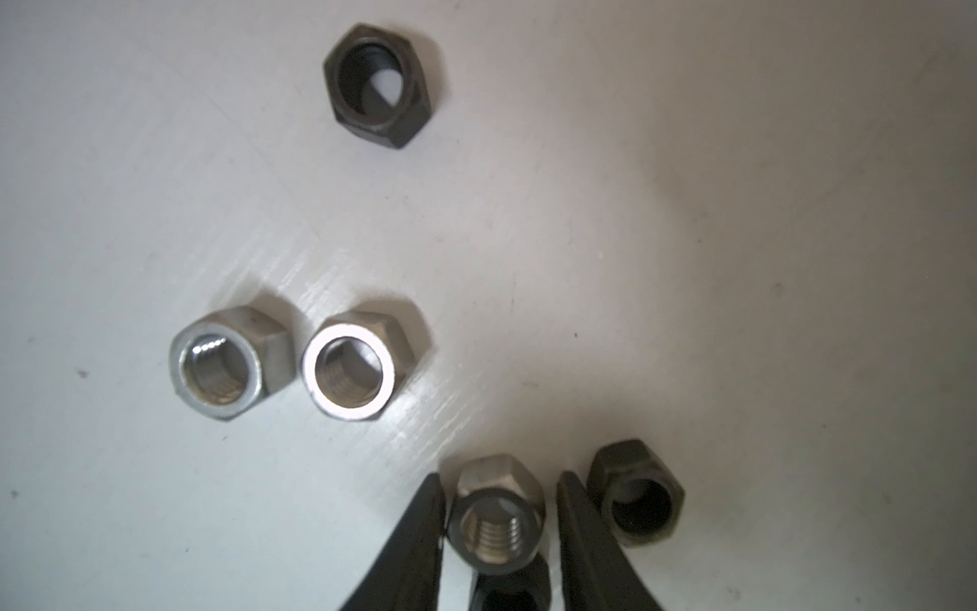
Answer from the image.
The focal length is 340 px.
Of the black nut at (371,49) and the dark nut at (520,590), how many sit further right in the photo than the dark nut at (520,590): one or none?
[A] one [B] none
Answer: [B] none
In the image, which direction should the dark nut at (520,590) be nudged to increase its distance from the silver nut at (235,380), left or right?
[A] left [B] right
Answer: [B] right
